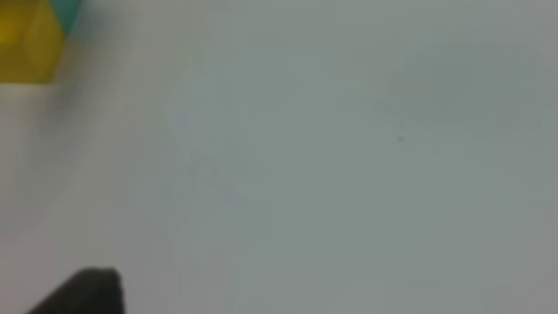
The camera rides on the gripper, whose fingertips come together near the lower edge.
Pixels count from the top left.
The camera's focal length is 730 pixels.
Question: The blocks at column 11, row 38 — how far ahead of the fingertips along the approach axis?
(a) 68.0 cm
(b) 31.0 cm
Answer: (b) 31.0 cm

